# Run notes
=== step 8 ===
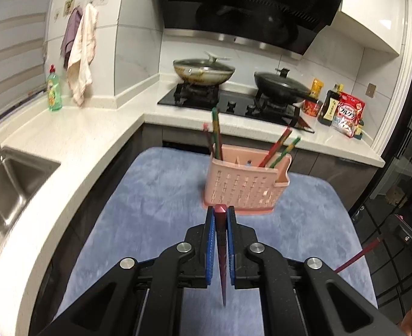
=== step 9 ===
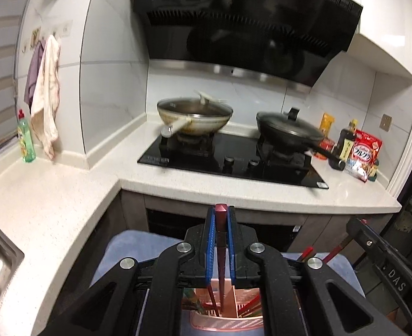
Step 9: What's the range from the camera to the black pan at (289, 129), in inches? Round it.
25 inches
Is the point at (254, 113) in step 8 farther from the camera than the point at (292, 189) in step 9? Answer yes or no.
yes
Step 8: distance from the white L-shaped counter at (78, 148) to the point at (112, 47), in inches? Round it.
16 inches
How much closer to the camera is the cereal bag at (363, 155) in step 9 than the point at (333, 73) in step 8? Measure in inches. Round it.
10 inches
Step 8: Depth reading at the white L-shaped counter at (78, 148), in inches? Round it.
18 inches
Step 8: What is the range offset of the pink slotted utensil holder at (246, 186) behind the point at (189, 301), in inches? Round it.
5 inches
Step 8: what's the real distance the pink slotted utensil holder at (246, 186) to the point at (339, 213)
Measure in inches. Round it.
14 inches
